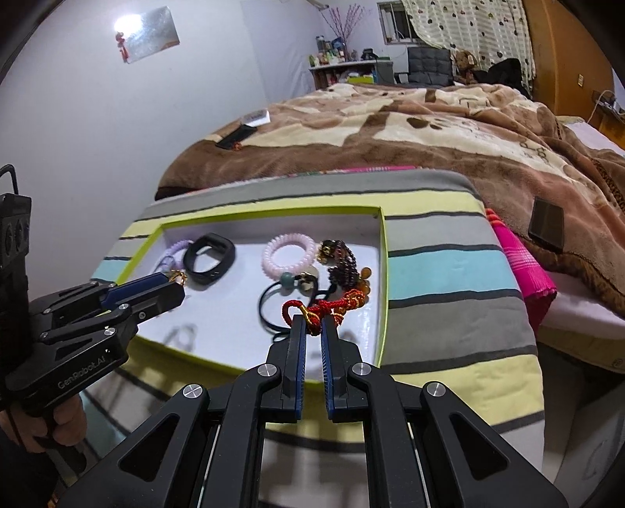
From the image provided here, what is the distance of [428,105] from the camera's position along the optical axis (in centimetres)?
72.8

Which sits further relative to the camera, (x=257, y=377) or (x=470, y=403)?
(x=470, y=403)

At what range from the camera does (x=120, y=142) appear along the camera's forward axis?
95.5 centimetres

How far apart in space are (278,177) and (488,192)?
35.8cm

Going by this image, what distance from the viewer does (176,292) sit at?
148mm

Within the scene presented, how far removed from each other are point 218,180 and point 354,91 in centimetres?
104.0

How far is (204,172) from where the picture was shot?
64.9 cm

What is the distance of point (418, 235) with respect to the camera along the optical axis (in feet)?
0.68

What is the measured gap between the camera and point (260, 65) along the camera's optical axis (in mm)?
1466

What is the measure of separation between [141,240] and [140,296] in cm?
27.4

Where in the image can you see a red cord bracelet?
(332, 307)

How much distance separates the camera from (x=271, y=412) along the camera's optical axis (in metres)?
0.07

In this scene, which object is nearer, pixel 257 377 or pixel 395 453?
pixel 395 453

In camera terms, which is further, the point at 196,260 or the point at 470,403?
the point at 196,260

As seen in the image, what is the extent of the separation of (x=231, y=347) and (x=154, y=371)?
8.3 centimetres

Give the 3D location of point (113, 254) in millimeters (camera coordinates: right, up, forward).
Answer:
(-357, 15, 328)

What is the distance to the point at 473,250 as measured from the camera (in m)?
0.18

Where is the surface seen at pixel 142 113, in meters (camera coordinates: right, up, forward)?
(-1.026, 0.910, 0.983)
